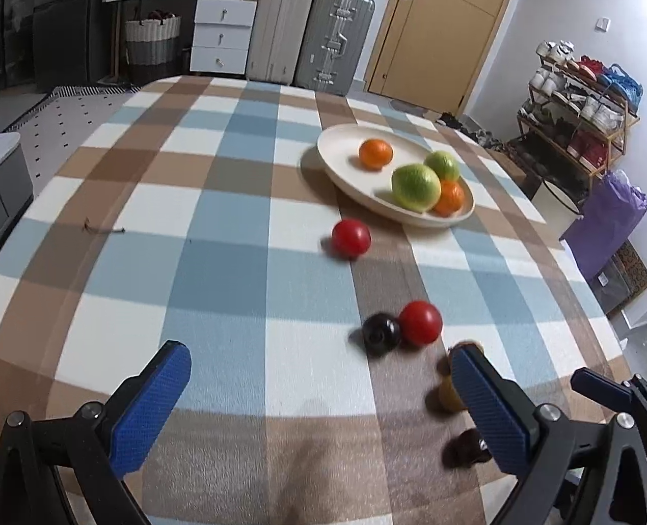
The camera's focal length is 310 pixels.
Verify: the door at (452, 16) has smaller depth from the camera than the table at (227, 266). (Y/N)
N
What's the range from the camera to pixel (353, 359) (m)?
It's about 0.195m away.
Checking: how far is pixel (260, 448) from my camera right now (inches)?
It's 5.6in away.
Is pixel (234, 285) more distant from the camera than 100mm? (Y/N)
Y
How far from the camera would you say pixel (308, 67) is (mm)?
Close to 1580mm.
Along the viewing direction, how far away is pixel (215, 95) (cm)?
That's 43.2cm.
